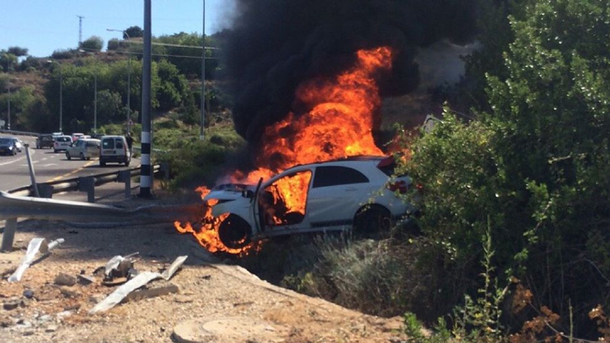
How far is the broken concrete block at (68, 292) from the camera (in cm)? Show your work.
Opposite edges: (59, 288), (79, 295)
Real span: about 21.9 cm
Span in pixels = sqrt((79 - 59)^2 + (295 - 288)^2) = 21 px
Focal length: about 780 px
Depth = focal length * real span / span in pixels = 780 * 21.9 / 21 = 813.4 cm
